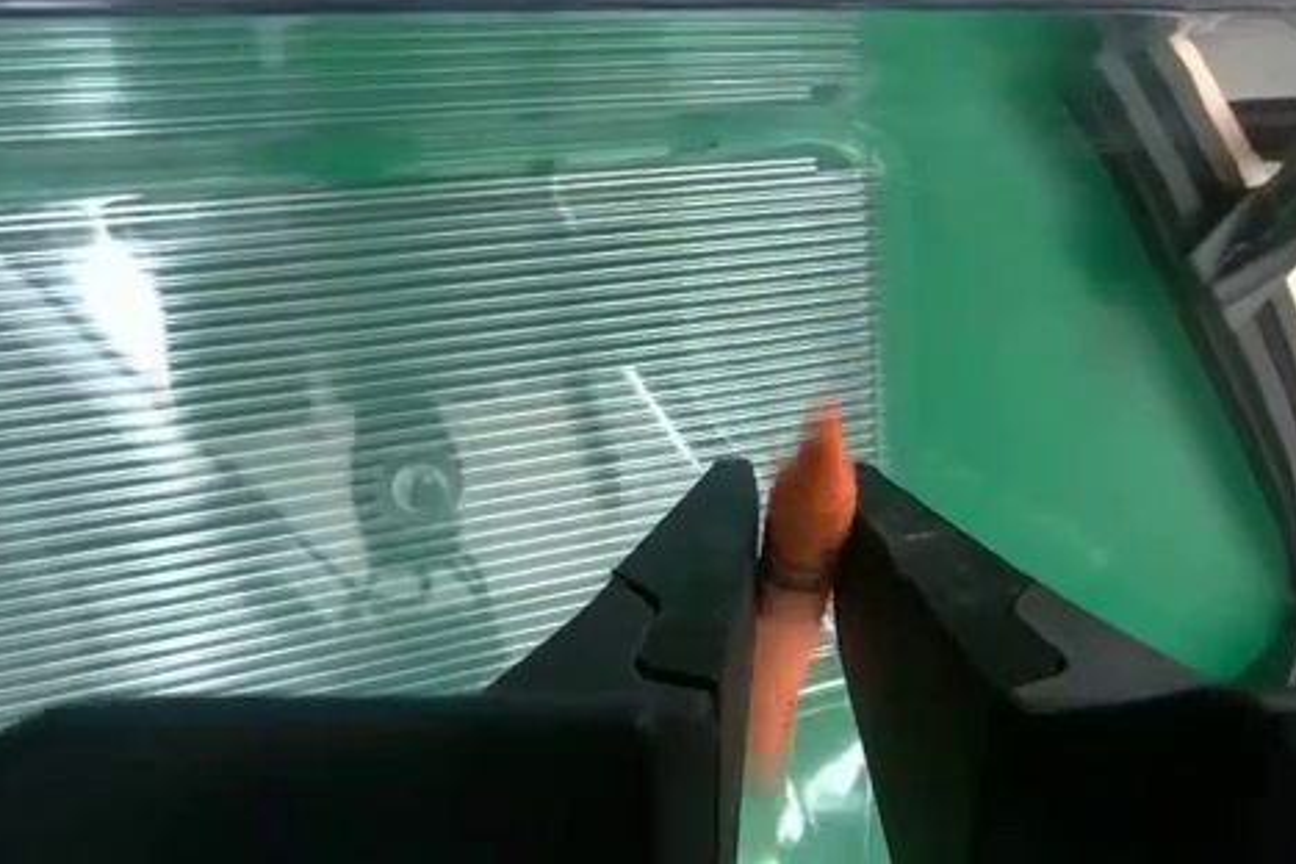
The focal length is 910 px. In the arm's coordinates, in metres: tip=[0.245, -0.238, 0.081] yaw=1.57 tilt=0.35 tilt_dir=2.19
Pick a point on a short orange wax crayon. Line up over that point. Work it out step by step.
Short orange wax crayon: at (798, 533)
Spot straight below the gripper: (657, 380)
Error right in the picture ~ -0.007 m (measured in the arm's xy plane; from this camera angle, the point appears right of the landing spot)
Error up in the picture ~ 0.003 m
Picture right, in the arm's axes = (cos(yaw), sin(yaw)) = (cos(1.57), sin(1.57)) = (0.001, 1.000)
Picture up, in the arm's axes = (-sin(yaw), cos(yaw)) = (-1.000, 0.001)
Move = error right * picture right + error up * picture up = -0.007 * (0.001, 1.000) + 0.003 * (-1.000, 0.001) = (-0.003, -0.007) m
Goal = tip + move = (0.245, -0.238) + (-0.003, -0.007) = (0.242, -0.245) m
Distance to move = sqrt((-0.003)**2 + (-0.007)**2) = 0.008 m
Lined up before the move (within 0.02 m)? 0.008 < 0.02, so yes
